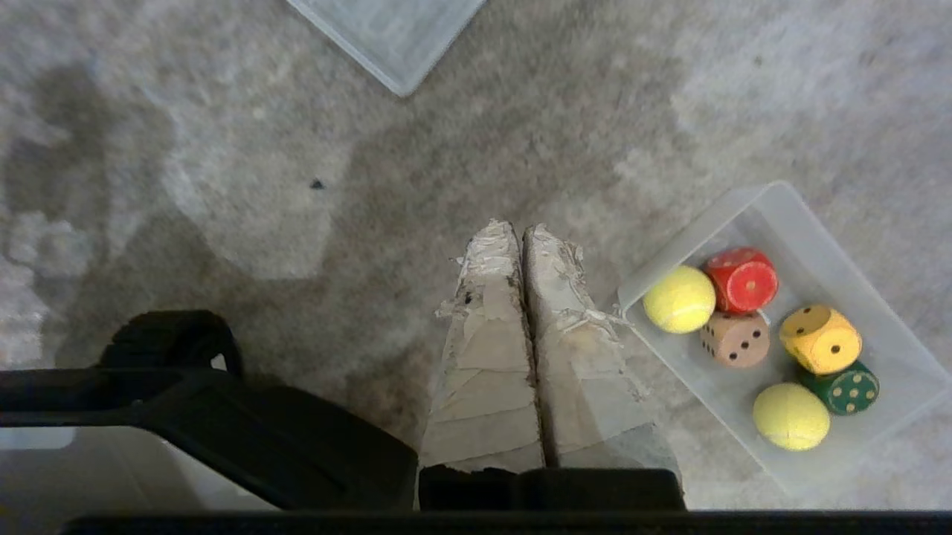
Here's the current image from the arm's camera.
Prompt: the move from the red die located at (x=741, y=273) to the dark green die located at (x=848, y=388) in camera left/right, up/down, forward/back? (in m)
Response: right by 0.114, down by 0.111 and forward by 0.019

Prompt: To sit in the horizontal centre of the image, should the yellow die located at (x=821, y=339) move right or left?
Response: left

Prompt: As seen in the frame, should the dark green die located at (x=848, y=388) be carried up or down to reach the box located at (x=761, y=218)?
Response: up

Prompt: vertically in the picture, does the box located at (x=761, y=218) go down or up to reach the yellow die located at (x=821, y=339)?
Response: down

